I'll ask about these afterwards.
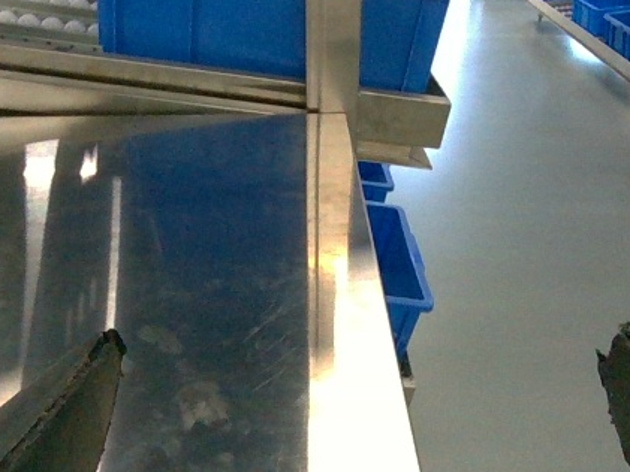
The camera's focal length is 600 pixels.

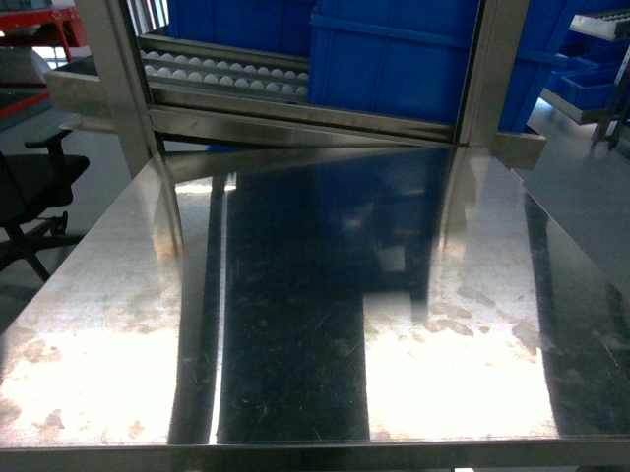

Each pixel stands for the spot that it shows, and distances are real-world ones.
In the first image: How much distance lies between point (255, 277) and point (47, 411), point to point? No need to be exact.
38 cm
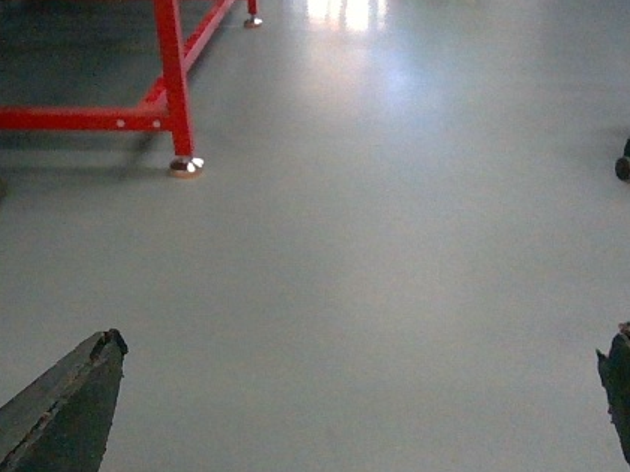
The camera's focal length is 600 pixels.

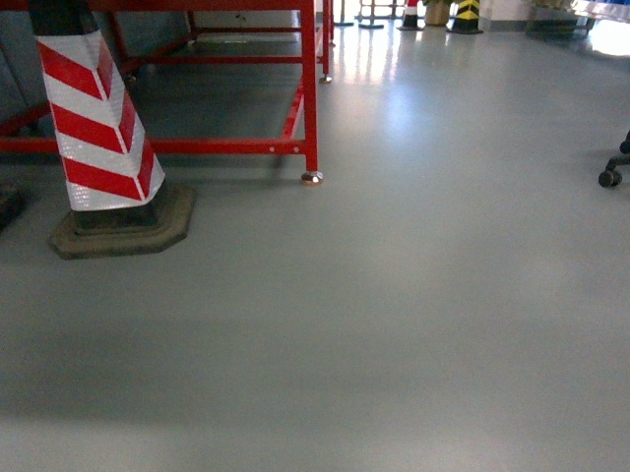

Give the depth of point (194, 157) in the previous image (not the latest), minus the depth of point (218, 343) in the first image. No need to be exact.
98 cm
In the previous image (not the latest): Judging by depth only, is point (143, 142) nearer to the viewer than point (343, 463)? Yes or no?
no
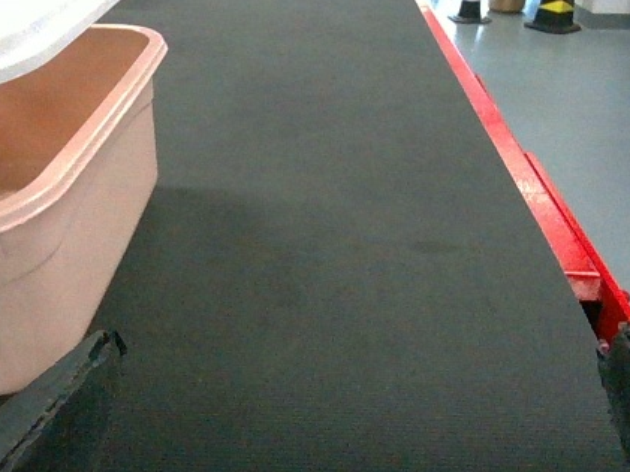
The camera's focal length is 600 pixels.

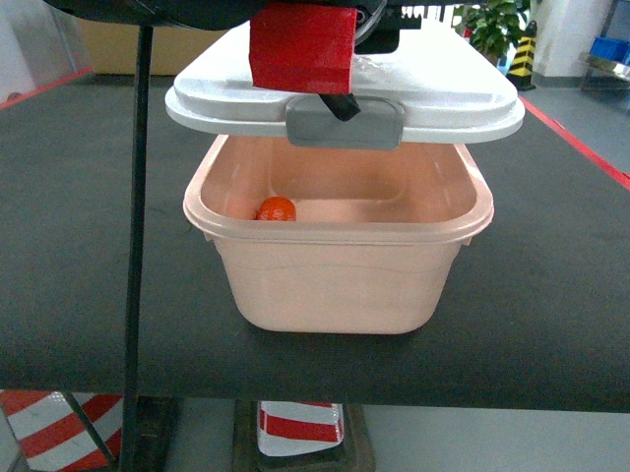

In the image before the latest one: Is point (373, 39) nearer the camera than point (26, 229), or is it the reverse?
point (26, 229)
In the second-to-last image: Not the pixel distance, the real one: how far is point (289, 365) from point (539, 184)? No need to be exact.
36 cm
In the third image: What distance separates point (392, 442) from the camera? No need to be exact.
78 cm
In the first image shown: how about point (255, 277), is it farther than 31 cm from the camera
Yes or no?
yes
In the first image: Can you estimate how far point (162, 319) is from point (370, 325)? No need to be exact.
15 cm
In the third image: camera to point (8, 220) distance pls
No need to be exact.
121 cm
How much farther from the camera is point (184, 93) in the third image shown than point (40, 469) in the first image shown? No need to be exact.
121 cm
